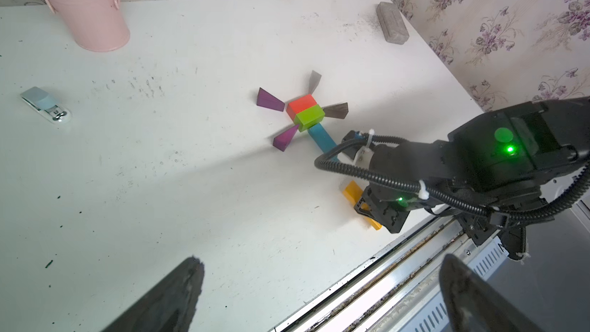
quick check: the green brick left or right of the tool tip
Answer: left
Question for the scene: gripper goes 0.6 m ahead in its facing direction — is the green brick still beyond it? (yes/no)
Answer: no
